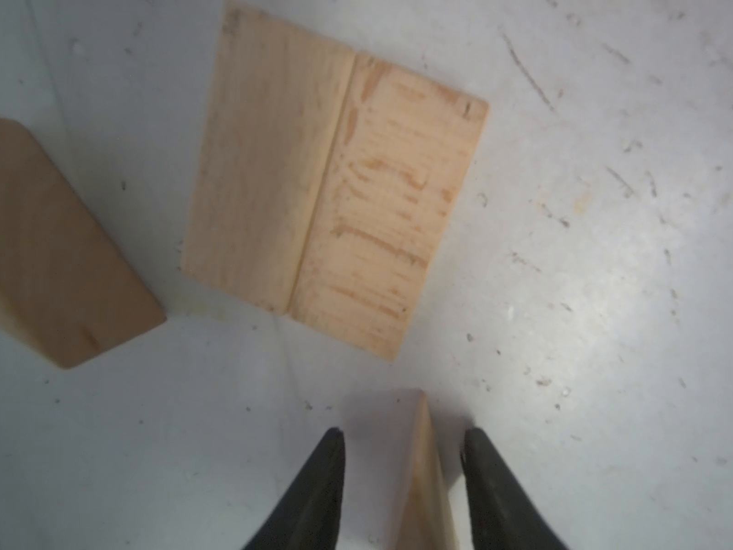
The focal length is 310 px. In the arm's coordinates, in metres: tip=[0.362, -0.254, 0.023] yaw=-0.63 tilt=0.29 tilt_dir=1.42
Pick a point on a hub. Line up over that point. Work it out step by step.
Hub: pixel (332, 191)
Where the gripper would land: (411, 435)
Gap right in the image ≈ -0.015 m
Gap up in the image ≈ 0.070 m
Image right, in the arm's axes = (cos(yaw), sin(yaw)) = (cos(-0.63), sin(-0.63)) = (0.808, -0.589)
Image up, in the arm's axes = (-sin(yaw), cos(yaw)) = (0.589, 0.808)
Move = gap right · image right + gap up · image up = -0.015 · (0.808, -0.589) + 0.070 · (0.589, 0.808) = (0.029, 0.065) m
Goal = tip + move = (0.362, -0.254) + (0.029, 0.065) = (0.391, -0.189) m
Distance to move = √(0.029² + 0.065²) = 0.071 m
Already lined up (within 0.02 m)? 0.071 ≥ 0.02, so no
